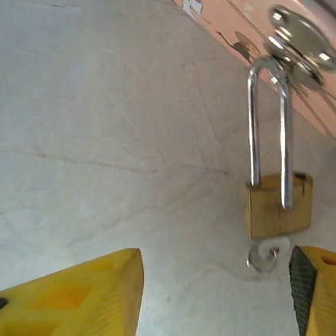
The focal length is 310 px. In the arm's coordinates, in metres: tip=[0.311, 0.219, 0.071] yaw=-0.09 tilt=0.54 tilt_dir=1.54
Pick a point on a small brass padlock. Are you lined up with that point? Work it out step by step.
Small brass padlock: at (279, 206)
Where the gripper would land: (221, 229)
Gap right in the image ≈ 0.025 m
Gap up in the image ≈ 0.012 m
Image right, in the arm's axes = (cos(yaw), sin(yaw)) = (cos(-0.09), sin(-0.09)) = (0.996, -0.090)
Image up, in the arm's axes = (-sin(yaw), cos(yaw)) = (0.090, 0.996)
Move = gap right × image right + gap up × image up = 0.025 × (0.996, -0.090) + 0.012 × (0.090, 0.996) = (0.026, 0.010) m
Target = tip + move = (0.311, 0.219) + (0.026, 0.010) = (0.337, 0.229) m
Length of the move = √(0.026² + 0.010²) = 0.028 m
Lined up (within 0.02 m)? 0.028 ≥ 0.02, so no
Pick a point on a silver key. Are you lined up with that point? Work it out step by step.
Silver key: at (267, 253)
Where the gripper would land: (221, 229)
Gap right in the image ≈ 0.022 m
Gap up in the image ≈ -0.012 m
Image right, in the arm's axes = (cos(yaw), sin(yaw)) = (cos(-0.09), sin(-0.09)) = (0.996, -0.090)
Image up, in the arm's axes = (-sin(yaw), cos(yaw)) = (0.090, 0.996)
Move = gap right × image right + gap up × image up = 0.022 × (0.996, -0.090) + (-0.012) × (0.090, 0.996) = (0.021, -0.014) m
Target = tip + move = (0.311, 0.219) + (0.021, -0.014) = (0.332, 0.205) m
Length of the move = √(0.021² + (-0.014)²) = 0.025 m
Lined up (within 0.02 m)? 0.025 ≥ 0.02, so no
